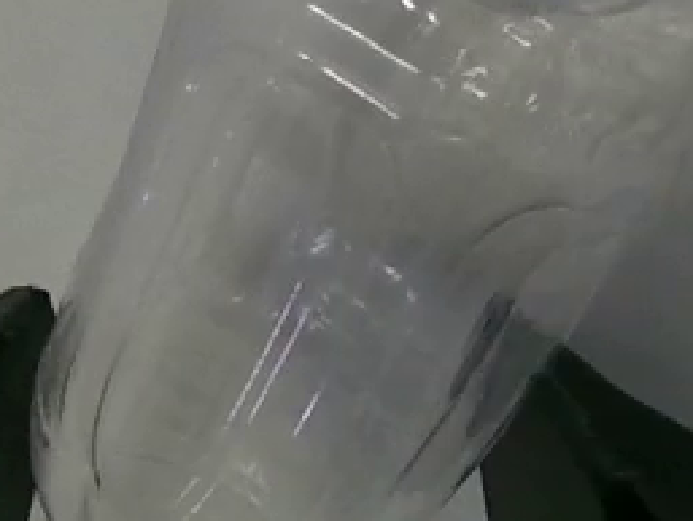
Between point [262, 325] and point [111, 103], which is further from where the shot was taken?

point [111, 103]

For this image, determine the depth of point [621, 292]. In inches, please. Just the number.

5.8

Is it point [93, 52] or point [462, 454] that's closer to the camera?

point [462, 454]

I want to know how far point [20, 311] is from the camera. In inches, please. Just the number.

5.3

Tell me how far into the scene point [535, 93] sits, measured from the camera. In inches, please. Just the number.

5.0

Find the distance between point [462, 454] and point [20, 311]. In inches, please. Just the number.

2.4

